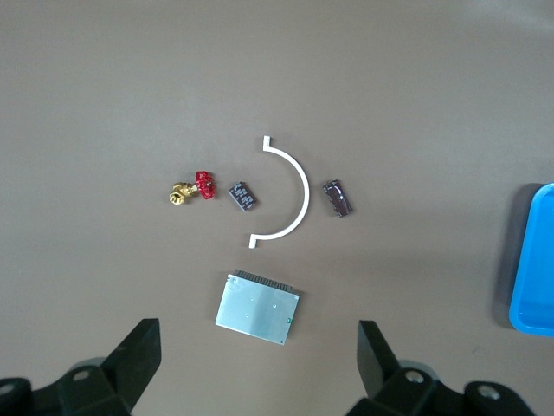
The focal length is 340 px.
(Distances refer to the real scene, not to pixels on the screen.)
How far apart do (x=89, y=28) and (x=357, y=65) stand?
475mm

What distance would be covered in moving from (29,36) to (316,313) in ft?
2.36

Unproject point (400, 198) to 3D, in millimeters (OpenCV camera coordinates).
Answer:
(214, -24, 593)

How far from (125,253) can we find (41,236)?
0.17m

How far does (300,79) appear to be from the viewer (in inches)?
22.74

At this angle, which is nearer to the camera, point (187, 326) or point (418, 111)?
point (418, 111)

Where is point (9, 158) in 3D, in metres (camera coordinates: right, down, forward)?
(-0.505, -0.100, 0.623)

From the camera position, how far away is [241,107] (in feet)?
1.93

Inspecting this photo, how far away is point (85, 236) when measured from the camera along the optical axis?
0.63m

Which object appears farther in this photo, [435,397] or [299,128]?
[299,128]

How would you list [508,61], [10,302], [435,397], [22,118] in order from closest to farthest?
[435,397] → [508,61] → [22,118] → [10,302]

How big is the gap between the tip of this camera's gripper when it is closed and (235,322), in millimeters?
461

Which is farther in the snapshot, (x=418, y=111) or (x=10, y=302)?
(x=10, y=302)

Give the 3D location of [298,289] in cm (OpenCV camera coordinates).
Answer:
(3.4, 14.5, 62.4)

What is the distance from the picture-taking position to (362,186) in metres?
0.59

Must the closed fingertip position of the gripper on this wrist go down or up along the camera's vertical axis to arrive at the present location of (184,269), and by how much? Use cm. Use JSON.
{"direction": "down", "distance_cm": 4.6}

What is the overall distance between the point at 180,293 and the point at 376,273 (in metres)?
0.37

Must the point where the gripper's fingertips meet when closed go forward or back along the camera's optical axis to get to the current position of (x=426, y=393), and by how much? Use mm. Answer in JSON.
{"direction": "back", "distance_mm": 67}

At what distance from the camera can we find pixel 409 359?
2.062 ft

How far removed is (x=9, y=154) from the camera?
62.2 cm

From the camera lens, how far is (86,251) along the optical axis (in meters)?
0.64

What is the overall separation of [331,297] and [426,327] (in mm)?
184

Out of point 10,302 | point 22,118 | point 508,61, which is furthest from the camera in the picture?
point 10,302

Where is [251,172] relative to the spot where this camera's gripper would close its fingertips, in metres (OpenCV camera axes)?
(-0.040, -0.133, 0.438)

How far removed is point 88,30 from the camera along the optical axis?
0.59 m

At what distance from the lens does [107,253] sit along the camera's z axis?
63.6 centimetres

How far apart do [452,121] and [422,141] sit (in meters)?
0.06
